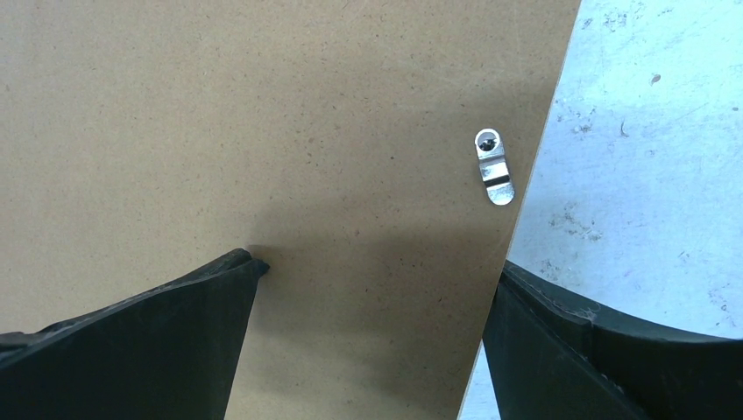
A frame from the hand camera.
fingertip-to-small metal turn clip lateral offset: Right: 1.5 inches.
